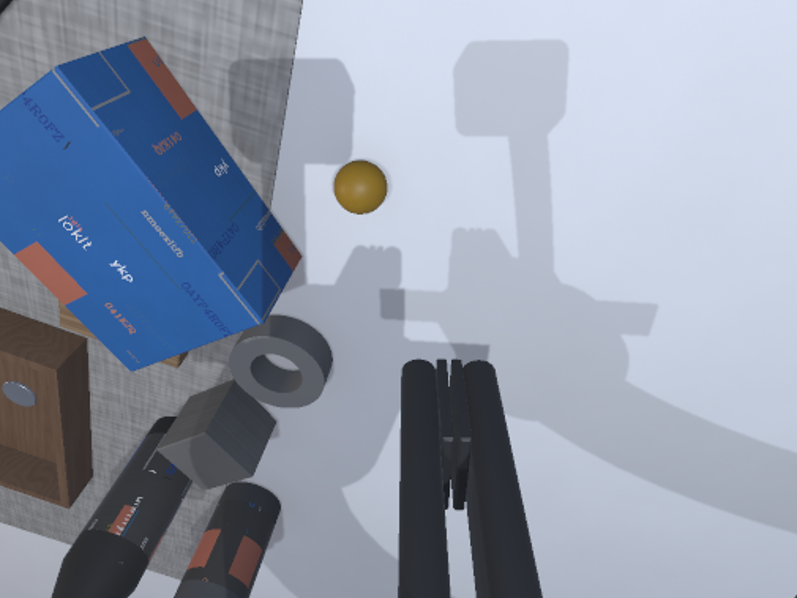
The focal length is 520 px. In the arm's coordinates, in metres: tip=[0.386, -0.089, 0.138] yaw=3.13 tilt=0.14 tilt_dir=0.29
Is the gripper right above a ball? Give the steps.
Ball: pixel (360, 186)
Where the gripper would land: (469, 160)
Error right in the image ≈ -0.046 m
Error up in the image ≈ -0.006 m
Image right, in the arm's axes = (cos(yaw), sin(yaw)) = (cos(3.13), sin(3.13)) = (-1.000, 0.012)
Image up, in the arm's axes = (-sin(yaw), cos(yaw)) = (-0.012, -1.000)
Move = error right * image right + error up * image up = -0.046 * (-1.000, 0.012) + (-0.006) * (-0.012, -1.000) = (0.046, 0.005) m
Target = tip + move = (0.386, -0.089) + (0.046, 0.005) = (0.432, -0.084) m
Distance to move = sqrt(0.046^2 + 0.005^2) = 0.046 m
Lined up (within 0.02 m)? 0.046 >= 0.02, so no
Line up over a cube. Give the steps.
Cube: pixel (218, 436)
Where the gripper would land: (469, 160)
Error right in the image ≈ -0.137 m
Error up in the image ≈ -0.171 m
Image right, in the arm's axes = (cos(yaw), sin(yaw)) = (cos(3.13), sin(3.13)) = (-1.000, 0.012)
Image up, in the arm's axes = (-sin(yaw), cos(yaw)) = (-0.012, -1.000)
Move = error right * image right + error up * image up = -0.137 * (-1.000, 0.012) + (-0.171) * (-0.012, -1.000) = (0.139, 0.169) m
Target = tip + move = (0.386, -0.089) + (0.139, 0.169) = (0.525, 0.080) m
Distance to move = sqrt(0.139^2 + 0.169^2) = 0.219 m
Lined up already (within 0.02 m)? 0.219 >= 0.02, so no
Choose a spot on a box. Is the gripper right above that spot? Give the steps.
Box: pixel (125, 205)
Where the gripper would land: (469, 160)
Error right in the image ≈ -0.136 m
Error up in the image ≈ -0.005 m
Image right, in the arm's axes = (cos(yaw), sin(yaw)) = (cos(3.13), sin(3.13)) = (-1.000, 0.012)
Image up, in the arm's axes = (-sin(yaw), cos(yaw)) = (-0.012, -1.000)
Move = error right * image right + error up * image up = -0.136 * (-1.000, 0.012) + (-0.005) * (-0.012, -1.000) = (0.136, 0.003) m
Target = tip + move = (0.386, -0.089) + (0.136, 0.003) = (0.522, -0.086) m
Distance to move = sqrt(0.136^2 + 0.003^2) = 0.136 m
Lined up (within 0.02 m)? 0.136 >= 0.02, so no
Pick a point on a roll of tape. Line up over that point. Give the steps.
Roll of tape: pixel (278, 379)
Where the gripper would land: (469, 160)
Error right in the image ≈ -0.107 m
Error up in the image ≈ -0.148 m
Image right, in the arm's axes = (cos(yaw), sin(yaw)) = (cos(3.13), sin(3.13)) = (-1.000, 0.012)
Image up, in the arm's axes = (-sin(yaw), cos(yaw)) = (-0.012, -1.000)
Move = error right * image right + error up * image up = -0.107 * (-1.000, 0.012) + (-0.148) * (-0.012, -1.000) = (0.109, 0.147) m
Target = tip + move = (0.386, -0.089) + (0.109, 0.147) = (0.495, 0.058) m
Distance to move = sqrt(0.109^2 + 0.147^2) = 0.183 m
Lined up already (within 0.02 m)? 0.183 >= 0.02, so no
